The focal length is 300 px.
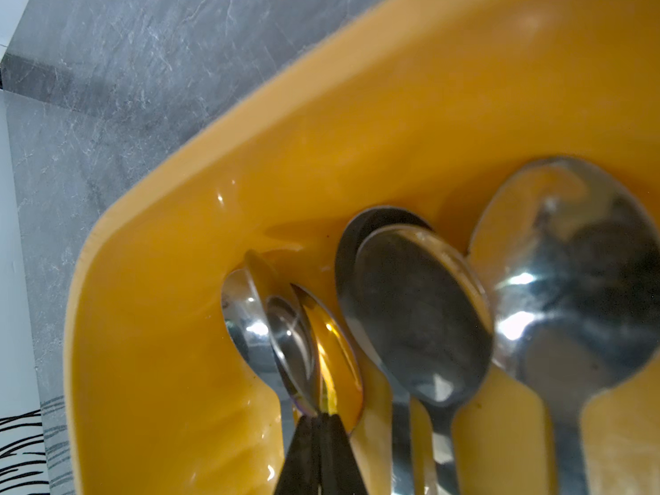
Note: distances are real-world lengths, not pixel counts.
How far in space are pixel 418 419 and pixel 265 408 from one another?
2.64 inches

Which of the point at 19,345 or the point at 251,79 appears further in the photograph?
the point at 19,345

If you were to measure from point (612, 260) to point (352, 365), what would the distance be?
0.235 feet

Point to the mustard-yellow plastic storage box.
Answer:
(170, 287)

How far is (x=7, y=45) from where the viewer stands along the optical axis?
0.35 m

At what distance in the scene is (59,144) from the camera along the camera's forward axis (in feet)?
0.82

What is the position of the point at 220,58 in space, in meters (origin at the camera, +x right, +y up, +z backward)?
(-0.053, 0.085, -0.145)

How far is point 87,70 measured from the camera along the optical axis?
21.8cm

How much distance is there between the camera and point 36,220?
0.29m

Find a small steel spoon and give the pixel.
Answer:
(291, 349)

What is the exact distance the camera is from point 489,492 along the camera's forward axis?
0.278 ft

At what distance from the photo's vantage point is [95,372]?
0.09 meters

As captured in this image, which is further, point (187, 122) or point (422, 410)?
point (187, 122)

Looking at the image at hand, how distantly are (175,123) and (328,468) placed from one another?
17.1 cm

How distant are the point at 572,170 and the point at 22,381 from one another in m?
0.54

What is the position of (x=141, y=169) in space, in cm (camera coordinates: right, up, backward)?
(-11.9, 4.6, -18.4)

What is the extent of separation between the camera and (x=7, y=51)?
32.0 centimetres

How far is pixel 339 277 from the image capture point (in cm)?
9.5
